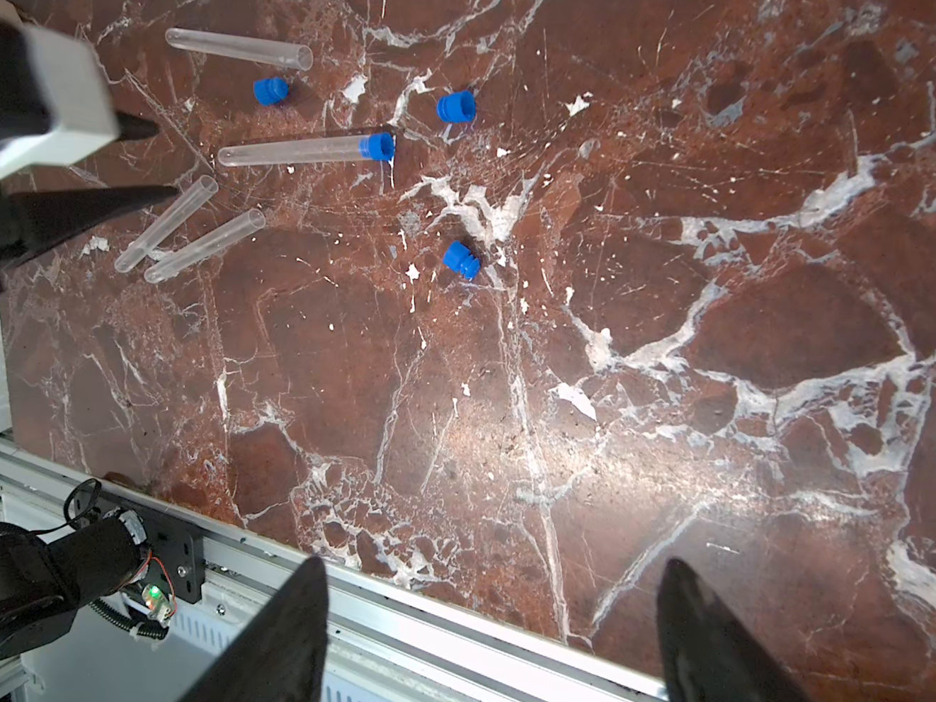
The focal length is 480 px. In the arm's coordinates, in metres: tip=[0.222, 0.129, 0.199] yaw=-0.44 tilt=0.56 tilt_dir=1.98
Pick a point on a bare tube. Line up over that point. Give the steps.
Bare tube: at (289, 56)
Going straight down, the gripper lands at: (638, 368)
Gap right in the picture ≈ -0.239 m
Gap up in the picture ≈ 0.186 m
Picture right, in the arm's axes = (cos(yaw), sin(yaw)) = (cos(-0.44), sin(-0.44)) = (0.905, -0.426)
Picture up, in the arm's axes = (-sin(yaw), cos(yaw)) = (0.426, 0.905)
Move = gap right × picture right + gap up × picture up = -0.239 × (0.905, -0.426) + 0.186 × (0.426, 0.905) = (-0.137, 0.270) m
Goal = tip + move = (0.222, 0.129) + (-0.137, 0.270) = (0.085, 0.399) m
Length of the move = √((-0.137)² + 0.270²) = 0.303 m
Lined up before the move (within 0.02 m)? 0.303 ≥ 0.02, so no
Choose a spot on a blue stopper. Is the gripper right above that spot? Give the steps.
Blue stopper: at (455, 105)
Going straight down, the gripper lands at: (638, 368)
Gap right in the picture ≈ -0.107 m
Gap up in the picture ≈ 0.140 m
Picture right, in the arm's axes = (cos(yaw), sin(yaw)) = (cos(-0.44), sin(-0.44)) = (0.905, -0.426)
Picture up, in the arm's axes = (-sin(yaw), cos(yaw)) = (0.426, 0.905)
Move = gap right × picture right + gap up × picture up = -0.107 × (0.905, -0.426) + 0.140 × (0.426, 0.905) = (-0.037, 0.172) m
Goal = tip + move = (0.222, 0.129) + (-0.037, 0.172) = (0.185, 0.301) m
Length of the move = √((-0.037)² + 0.172²) = 0.176 m
Lined up (within 0.02 m)? 0.176 ≥ 0.02, so no
